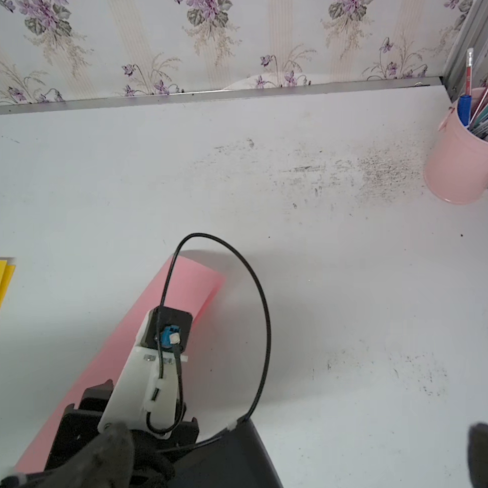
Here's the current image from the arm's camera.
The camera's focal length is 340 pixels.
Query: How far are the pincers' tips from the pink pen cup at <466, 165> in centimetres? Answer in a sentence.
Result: The gap between the jaw tips and the pink pen cup at <466, 165> is about 44.6 centimetres.
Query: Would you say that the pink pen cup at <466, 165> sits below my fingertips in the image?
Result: No.
